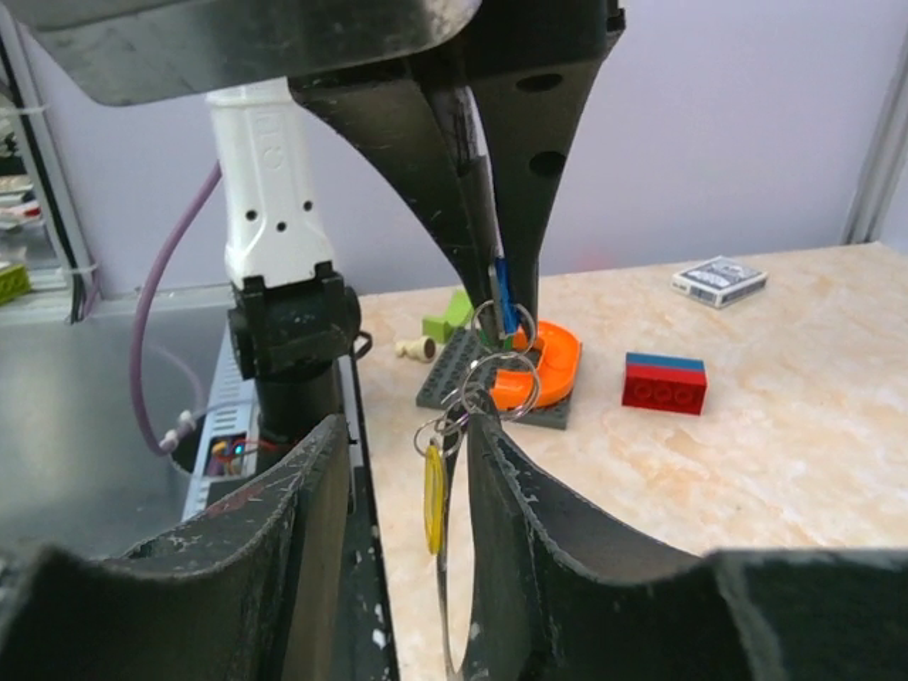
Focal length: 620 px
How far is the red-and-blue brick at pixel [666, 379] from where the picture was taken?

0.498 meters

I need to line up with the red-and-blue brick at pixel [666, 379]. How far sideways?

Right by 0.200 meters

